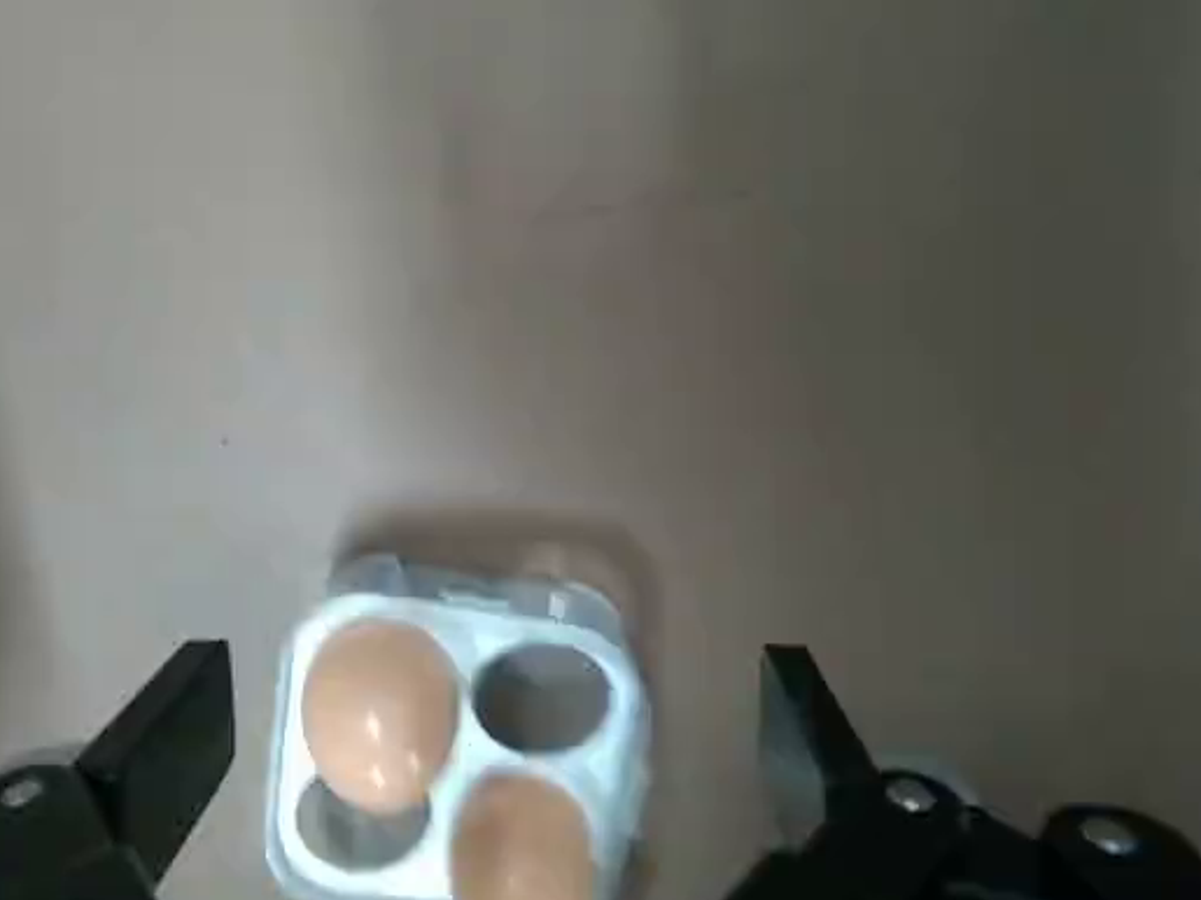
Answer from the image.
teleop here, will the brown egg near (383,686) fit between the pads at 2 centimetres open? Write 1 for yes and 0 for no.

0

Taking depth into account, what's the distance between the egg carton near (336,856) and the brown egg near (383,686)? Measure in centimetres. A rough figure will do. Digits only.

7

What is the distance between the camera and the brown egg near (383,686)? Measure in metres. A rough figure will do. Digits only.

0.24

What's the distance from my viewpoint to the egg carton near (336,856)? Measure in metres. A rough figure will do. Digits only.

0.27

